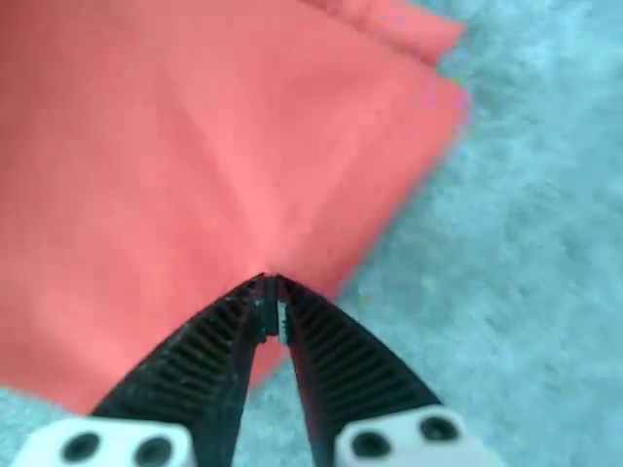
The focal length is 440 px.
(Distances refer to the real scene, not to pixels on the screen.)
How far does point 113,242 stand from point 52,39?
0.217 ft

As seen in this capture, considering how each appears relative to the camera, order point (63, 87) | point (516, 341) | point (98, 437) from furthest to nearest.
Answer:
point (516, 341), point (63, 87), point (98, 437)

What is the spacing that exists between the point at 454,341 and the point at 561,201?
60mm

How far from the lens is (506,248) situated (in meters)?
0.143

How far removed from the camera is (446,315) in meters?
0.156

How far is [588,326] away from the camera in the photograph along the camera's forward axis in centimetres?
15.5

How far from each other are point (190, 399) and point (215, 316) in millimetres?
27

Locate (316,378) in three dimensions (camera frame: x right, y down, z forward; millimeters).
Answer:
(2, 32, 92)

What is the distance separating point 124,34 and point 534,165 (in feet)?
0.404

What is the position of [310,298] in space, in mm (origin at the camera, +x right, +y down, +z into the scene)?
(1, 19, 120)

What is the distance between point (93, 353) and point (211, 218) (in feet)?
0.248

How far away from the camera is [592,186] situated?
0.132 metres

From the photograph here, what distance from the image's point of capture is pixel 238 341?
0.336 feet

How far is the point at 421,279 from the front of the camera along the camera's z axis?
14.9 centimetres

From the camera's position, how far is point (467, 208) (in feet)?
0.449

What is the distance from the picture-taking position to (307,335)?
0.348 ft

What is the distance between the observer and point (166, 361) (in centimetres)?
9.3

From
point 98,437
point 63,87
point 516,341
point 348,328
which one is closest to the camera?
point 98,437

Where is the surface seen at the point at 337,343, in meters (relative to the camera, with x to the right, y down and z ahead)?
(0.007, 0.027, 0.102)

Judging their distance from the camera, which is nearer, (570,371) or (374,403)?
(374,403)

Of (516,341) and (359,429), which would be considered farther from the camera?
(516,341)

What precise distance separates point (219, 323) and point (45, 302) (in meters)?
0.097

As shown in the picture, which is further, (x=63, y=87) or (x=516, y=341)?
(x=516, y=341)
